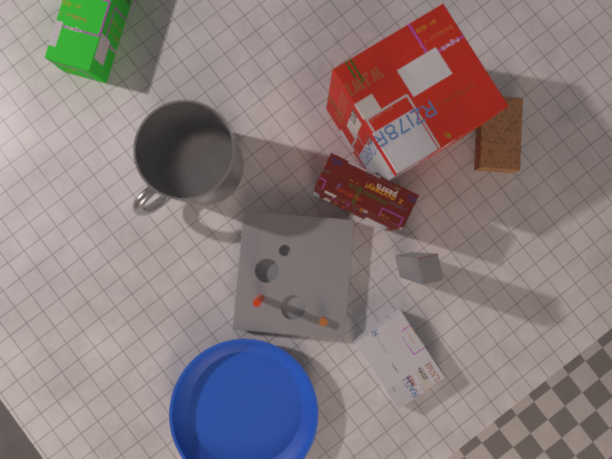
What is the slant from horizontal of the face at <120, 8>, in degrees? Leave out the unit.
90
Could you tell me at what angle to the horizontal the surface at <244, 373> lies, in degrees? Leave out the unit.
0
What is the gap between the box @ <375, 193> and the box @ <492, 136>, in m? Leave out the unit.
0.086
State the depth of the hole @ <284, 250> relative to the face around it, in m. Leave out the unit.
0.006
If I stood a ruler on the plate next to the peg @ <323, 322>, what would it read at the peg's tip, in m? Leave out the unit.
0.008
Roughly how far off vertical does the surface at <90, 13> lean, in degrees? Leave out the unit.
90
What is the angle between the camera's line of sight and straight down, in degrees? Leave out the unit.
2
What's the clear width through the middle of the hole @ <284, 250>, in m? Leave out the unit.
0.012
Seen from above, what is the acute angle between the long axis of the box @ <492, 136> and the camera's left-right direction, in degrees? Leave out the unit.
87
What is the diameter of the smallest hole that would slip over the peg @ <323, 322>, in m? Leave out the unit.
0.008
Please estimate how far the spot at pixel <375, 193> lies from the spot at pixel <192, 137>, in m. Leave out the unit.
0.204
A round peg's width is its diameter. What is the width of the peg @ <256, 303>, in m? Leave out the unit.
0.007
